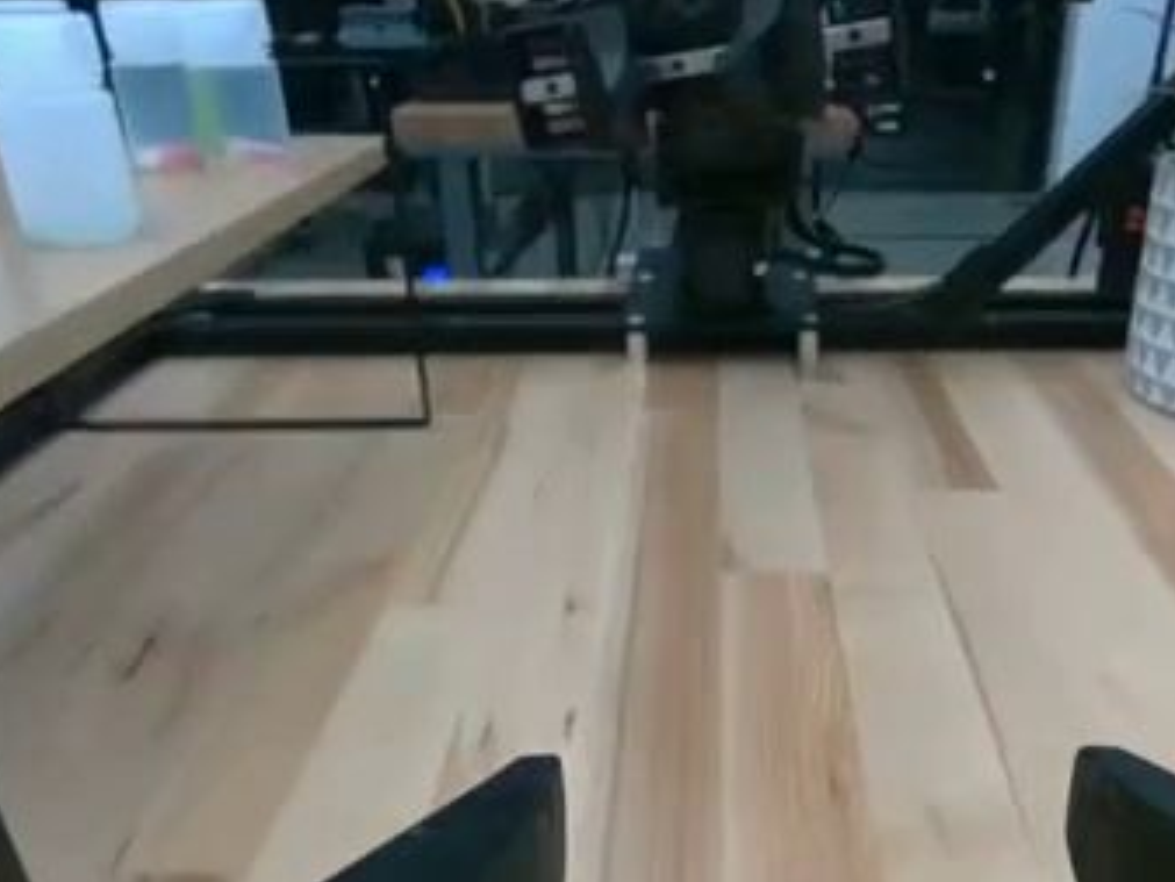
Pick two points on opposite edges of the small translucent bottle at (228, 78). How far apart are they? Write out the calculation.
Actual size ≈ 3.4 cm
Edge pixels: (193, 86), (278, 68)
Size in pixels = √((278 - 193)² + (86 - 68)²) = 87 px
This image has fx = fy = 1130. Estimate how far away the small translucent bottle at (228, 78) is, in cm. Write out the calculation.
Distance from the camera = focal length × actual size / size in pixels = 1130 × 3.4 / 87 = 44.2 cm
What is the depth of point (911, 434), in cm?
59.6
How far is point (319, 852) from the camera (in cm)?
32.0
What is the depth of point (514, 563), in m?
0.48
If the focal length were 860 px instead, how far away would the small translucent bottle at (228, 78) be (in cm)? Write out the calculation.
Distance from the camera = focal length × actual size / size in pixels = 860 × 3.4 / 87 = 33.6 cm
